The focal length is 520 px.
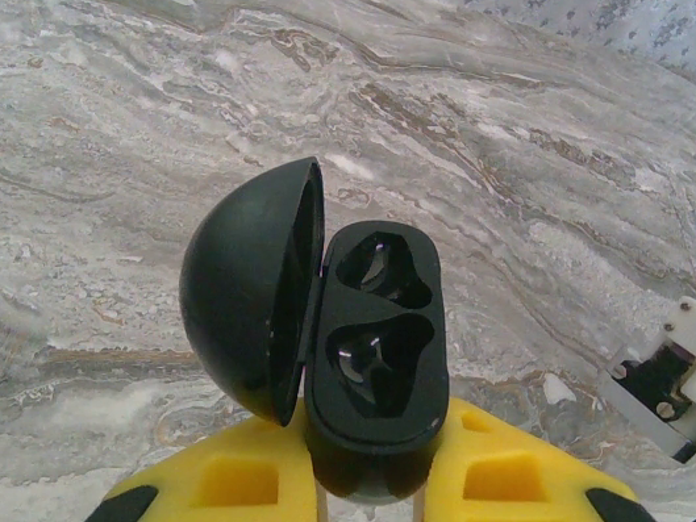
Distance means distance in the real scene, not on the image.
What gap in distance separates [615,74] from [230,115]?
52.9 cm

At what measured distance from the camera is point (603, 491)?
6.5 cm

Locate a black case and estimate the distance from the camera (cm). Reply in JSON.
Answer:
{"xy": [375, 346], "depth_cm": 8.1}

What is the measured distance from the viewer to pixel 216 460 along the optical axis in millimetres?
71

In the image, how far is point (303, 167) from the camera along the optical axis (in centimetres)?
8.2

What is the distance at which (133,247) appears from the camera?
0.238m

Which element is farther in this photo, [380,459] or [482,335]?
[482,335]

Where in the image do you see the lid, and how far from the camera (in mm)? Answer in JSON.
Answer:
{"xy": [250, 287], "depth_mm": 66}

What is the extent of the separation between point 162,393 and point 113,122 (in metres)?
0.151

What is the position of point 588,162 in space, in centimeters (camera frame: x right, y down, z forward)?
(22.0, -9.0, 46.5)

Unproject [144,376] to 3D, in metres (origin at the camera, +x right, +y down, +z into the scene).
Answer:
(-0.082, 0.046, 0.209)

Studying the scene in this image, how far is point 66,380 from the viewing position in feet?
0.645

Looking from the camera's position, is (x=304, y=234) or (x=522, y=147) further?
(x=522, y=147)

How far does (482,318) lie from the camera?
0.302 metres

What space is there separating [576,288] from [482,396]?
0.131 m

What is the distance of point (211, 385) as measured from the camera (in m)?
0.218

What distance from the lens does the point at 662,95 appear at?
64.8cm

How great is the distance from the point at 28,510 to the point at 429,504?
0.166 meters

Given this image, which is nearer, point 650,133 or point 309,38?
point 309,38
